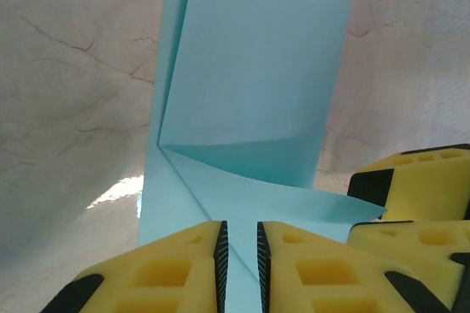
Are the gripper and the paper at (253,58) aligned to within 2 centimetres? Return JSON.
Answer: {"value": false}
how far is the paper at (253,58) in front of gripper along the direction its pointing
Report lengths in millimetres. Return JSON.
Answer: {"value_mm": 60}
